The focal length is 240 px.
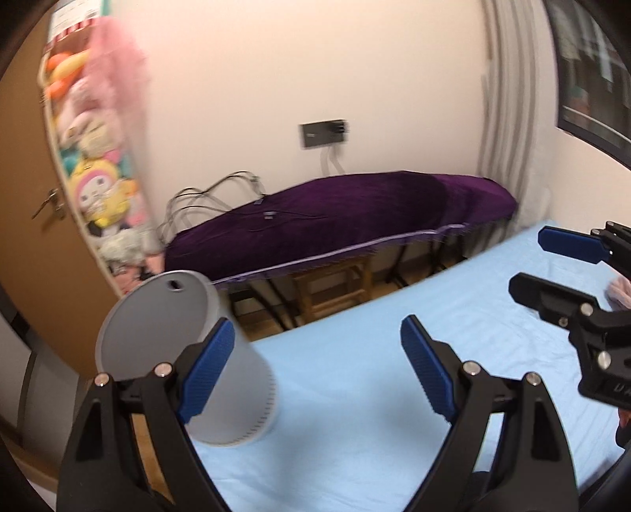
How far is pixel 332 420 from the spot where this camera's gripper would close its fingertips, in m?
0.381

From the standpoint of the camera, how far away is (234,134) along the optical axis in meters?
0.703

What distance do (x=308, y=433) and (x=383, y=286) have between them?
103.5cm

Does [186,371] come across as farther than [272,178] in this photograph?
No

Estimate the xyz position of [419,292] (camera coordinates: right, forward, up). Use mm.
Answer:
(277, 617, -102)

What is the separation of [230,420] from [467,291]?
649mm

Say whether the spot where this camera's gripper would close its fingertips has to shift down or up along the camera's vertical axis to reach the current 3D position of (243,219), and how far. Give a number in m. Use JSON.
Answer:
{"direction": "up", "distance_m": 0.151}

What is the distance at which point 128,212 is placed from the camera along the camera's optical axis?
0.529m

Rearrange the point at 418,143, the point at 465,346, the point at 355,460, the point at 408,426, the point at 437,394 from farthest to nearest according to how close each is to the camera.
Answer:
the point at 418,143, the point at 465,346, the point at 408,426, the point at 355,460, the point at 437,394

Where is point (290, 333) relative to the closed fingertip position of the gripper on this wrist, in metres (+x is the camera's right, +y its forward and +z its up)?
(-0.066, 0.438, -0.156)

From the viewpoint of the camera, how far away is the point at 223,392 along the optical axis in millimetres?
266

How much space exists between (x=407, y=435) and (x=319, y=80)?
40.24 inches

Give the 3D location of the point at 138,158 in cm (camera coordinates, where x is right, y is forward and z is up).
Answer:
(-61.5, 61.2, 33.3)

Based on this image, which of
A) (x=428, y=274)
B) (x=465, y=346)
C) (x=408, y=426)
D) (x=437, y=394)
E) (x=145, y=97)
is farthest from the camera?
(x=428, y=274)

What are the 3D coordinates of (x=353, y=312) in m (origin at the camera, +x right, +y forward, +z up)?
(0.090, 0.594, -0.145)

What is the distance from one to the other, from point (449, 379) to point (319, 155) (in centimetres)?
87.8

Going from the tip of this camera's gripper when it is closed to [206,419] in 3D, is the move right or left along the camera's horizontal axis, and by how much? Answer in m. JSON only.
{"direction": "left", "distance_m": 0.155}

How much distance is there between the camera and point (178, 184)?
0.720m

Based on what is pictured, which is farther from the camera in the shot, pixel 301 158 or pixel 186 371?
pixel 301 158

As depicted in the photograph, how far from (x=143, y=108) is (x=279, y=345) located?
848mm

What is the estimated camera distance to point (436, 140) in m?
0.949

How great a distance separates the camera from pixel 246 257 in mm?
656

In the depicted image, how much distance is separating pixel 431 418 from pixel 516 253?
0.693m

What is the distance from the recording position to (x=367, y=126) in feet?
2.720

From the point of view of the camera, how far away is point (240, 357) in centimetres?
31.5

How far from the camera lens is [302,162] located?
2.740ft

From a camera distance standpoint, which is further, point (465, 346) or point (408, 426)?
point (465, 346)
